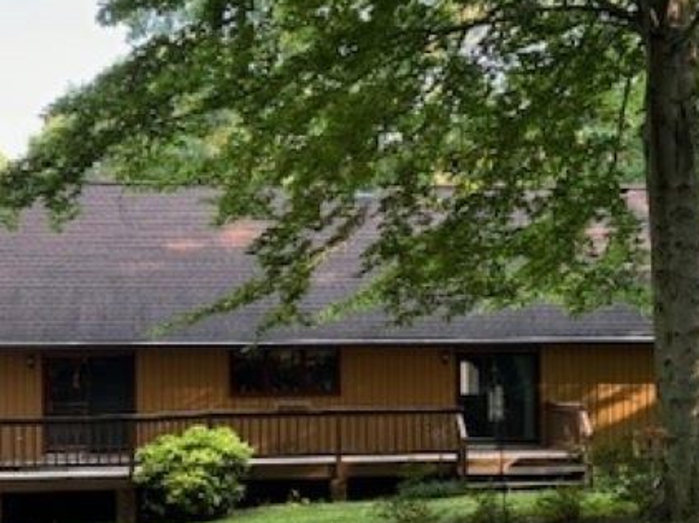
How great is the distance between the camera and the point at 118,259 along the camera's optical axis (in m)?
25.1

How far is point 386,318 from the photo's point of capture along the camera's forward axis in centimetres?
2335

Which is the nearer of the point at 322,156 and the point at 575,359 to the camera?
the point at 322,156

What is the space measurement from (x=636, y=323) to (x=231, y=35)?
572 inches

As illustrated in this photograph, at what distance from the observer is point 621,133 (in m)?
14.9

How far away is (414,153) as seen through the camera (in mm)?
13838

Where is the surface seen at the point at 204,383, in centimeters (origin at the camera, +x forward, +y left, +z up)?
(2318, 269, -227)

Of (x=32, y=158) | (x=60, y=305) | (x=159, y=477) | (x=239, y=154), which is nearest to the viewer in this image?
(x=32, y=158)

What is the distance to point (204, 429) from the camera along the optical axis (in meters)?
20.0

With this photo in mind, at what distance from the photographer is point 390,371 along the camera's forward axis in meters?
23.7

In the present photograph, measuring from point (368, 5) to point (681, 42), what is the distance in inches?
123

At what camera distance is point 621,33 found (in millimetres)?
14222

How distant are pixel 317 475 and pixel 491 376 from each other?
526cm

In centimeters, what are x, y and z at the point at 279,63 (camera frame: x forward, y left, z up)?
(1218, 67, 188)

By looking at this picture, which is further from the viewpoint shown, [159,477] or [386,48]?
[159,477]

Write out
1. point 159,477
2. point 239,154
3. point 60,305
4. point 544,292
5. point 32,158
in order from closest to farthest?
1. point 32,158
2. point 239,154
3. point 544,292
4. point 159,477
5. point 60,305

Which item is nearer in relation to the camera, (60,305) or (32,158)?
(32,158)

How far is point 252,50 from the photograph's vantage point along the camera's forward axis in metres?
11.8

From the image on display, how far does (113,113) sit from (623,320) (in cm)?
1506

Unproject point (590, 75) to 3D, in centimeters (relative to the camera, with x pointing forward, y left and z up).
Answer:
(1414, -270, 207)

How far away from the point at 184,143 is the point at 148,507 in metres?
8.88

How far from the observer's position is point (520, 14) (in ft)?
43.2

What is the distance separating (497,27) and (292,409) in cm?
1111
